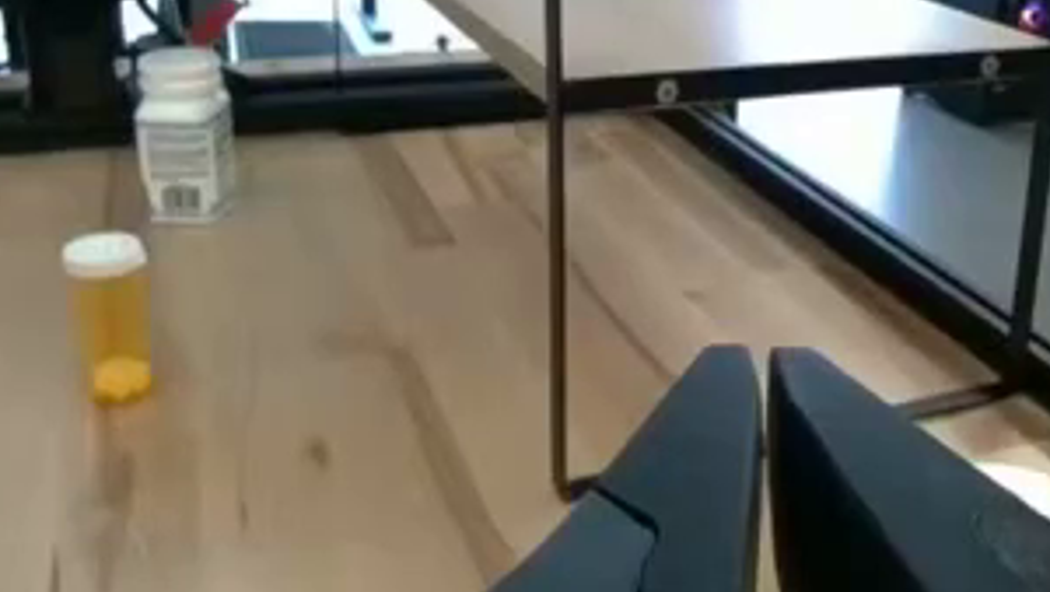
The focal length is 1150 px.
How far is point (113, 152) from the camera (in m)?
0.67
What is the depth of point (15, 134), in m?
0.66
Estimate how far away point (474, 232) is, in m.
0.60
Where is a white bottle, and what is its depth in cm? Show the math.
Position in the image: (187, 169)
Edges: (179, 49), (191, 223)
Size in pixels = √((191 − 179)² + (223 − 49)²) = 174 px
True size ≈ 8.8 cm
Distance from the camera = focal length × true size / size in pixels = 1150 × 8.8 / 174 = 58.2 cm
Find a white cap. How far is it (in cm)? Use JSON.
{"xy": [103, 253], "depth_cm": 41.0}
